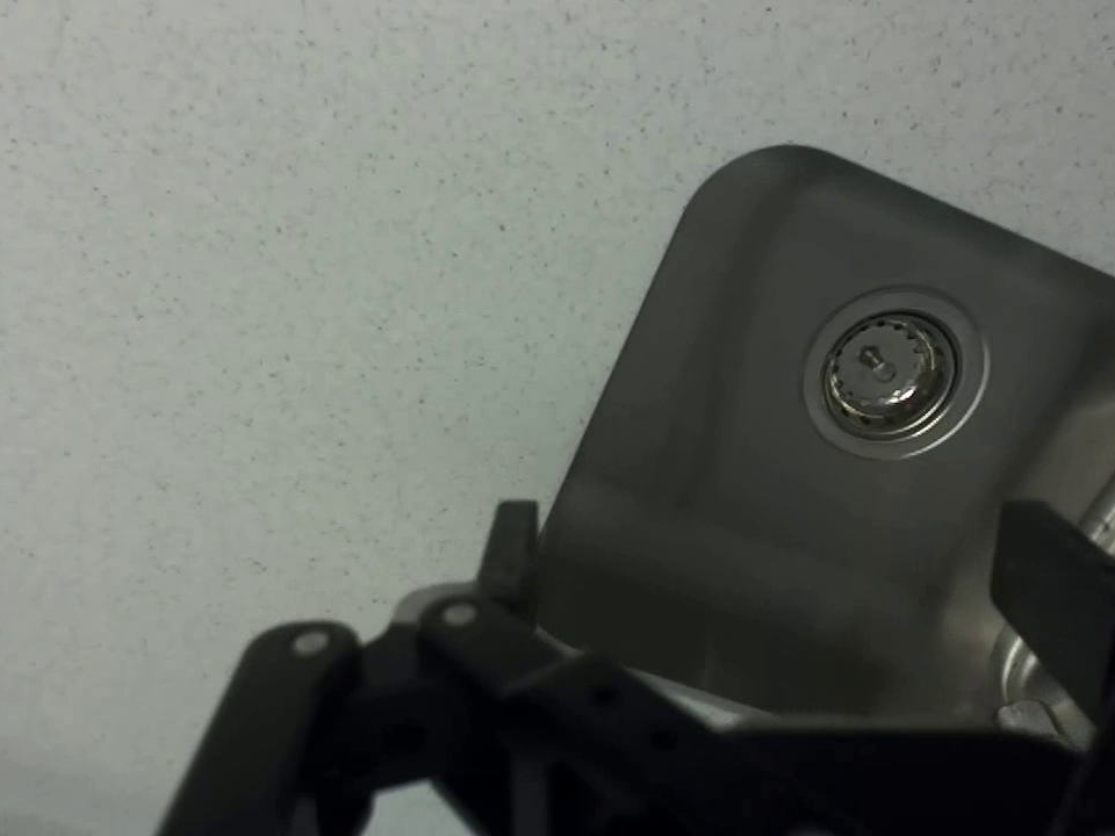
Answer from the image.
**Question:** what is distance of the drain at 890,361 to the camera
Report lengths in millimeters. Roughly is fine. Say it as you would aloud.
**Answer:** Five hundred forty-two millimetres

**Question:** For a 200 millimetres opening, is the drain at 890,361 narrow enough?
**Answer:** Yep

